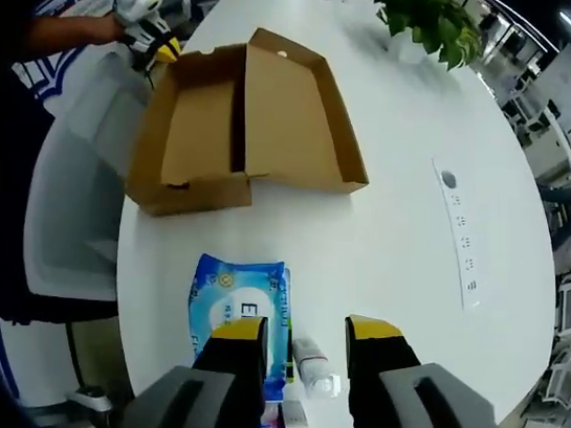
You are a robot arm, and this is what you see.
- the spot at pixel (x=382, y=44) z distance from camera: 0.518 m
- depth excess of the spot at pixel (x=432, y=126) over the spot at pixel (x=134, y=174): 0.165 m
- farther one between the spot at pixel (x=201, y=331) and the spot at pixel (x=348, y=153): the spot at pixel (x=348, y=153)
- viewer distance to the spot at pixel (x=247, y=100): 0.261 m
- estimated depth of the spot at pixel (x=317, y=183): 0.260 m
